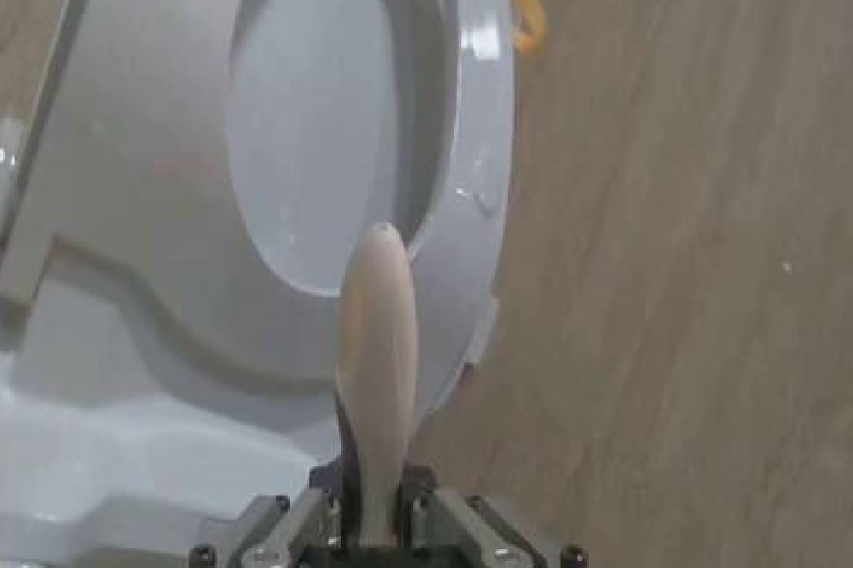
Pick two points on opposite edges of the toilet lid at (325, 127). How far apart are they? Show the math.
Actual size ≈ 37.4 cm
Edges: (51, 62), (506, 170)
Size in pixels = √((506 − 51)² + (170 − 62)²) = 468 px
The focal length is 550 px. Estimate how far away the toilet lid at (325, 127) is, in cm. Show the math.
Depth = focal length × actual size / size in pixels = 550 × 37.4 / 468 = 44.0 cm
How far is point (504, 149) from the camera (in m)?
0.519
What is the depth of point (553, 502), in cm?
74.7
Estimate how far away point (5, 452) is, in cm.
34.4
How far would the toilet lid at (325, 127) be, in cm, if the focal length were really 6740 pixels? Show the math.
Depth = focal length × actual size / size in pixels = 6740 × 37.4 / 468 = 538.6 cm
